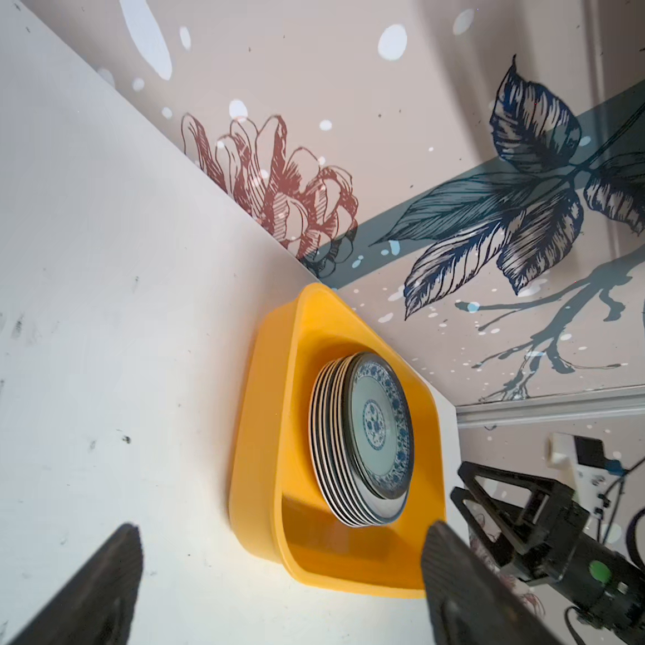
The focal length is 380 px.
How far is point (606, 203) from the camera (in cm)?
40.9
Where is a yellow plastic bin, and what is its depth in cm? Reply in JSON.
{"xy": [284, 355], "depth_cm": 32.4}
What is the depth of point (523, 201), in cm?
41.8
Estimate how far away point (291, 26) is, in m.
0.29
